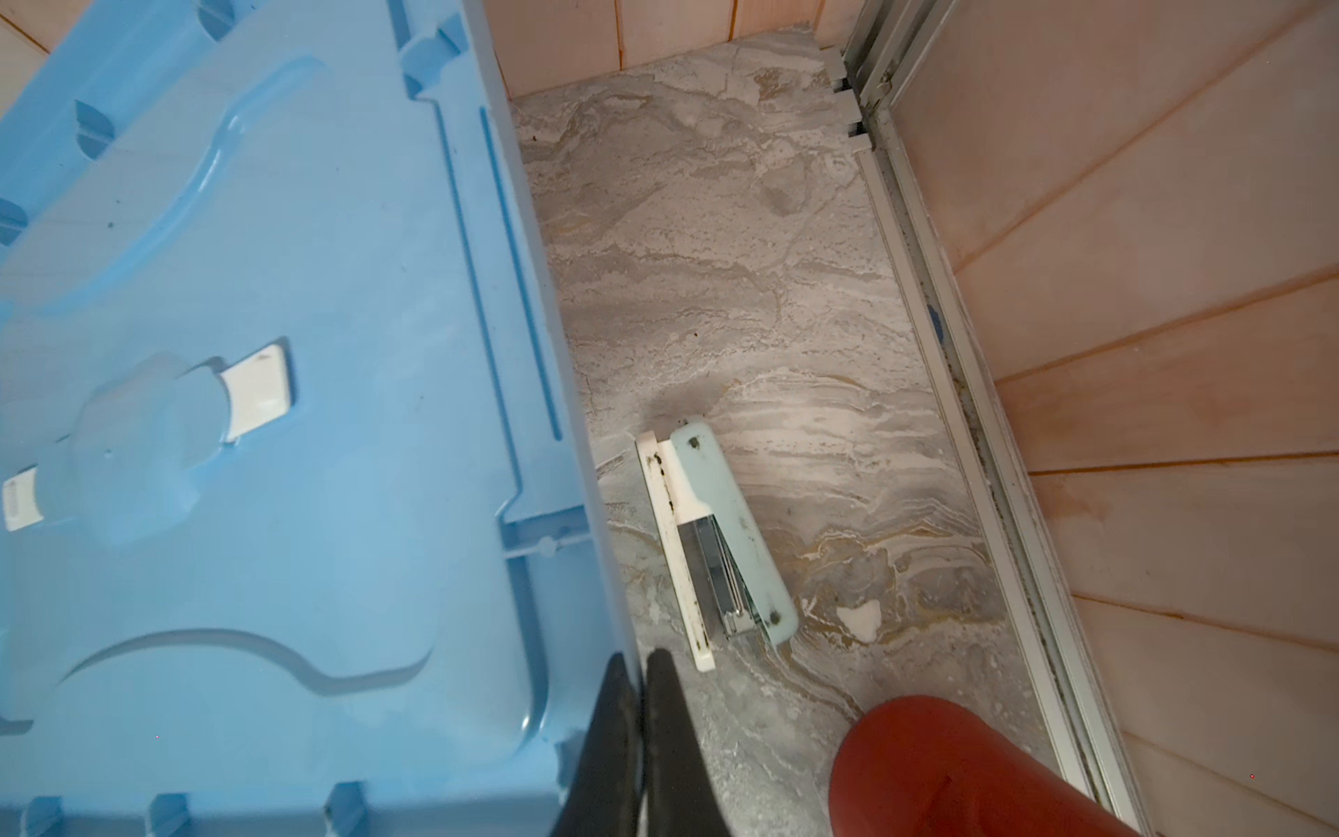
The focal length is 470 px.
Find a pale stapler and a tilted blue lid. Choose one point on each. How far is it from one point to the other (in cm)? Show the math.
Pale stapler: pixel (717, 536), depth ≈ 21.7 cm
Tilted blue lid: pixel (253, 363), depth ≈ 12.8 cm
Gap in the image plane ≈ 15.7 cm
Depth gap = 21.7 - 12.8 = 8.9 cm
Distance = √(gap in the image plane² + depth gap²) = √(15.7² + 8.9²) = 18.0 cm
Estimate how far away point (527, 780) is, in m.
0.102
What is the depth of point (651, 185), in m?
0.272
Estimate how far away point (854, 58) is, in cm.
29.3
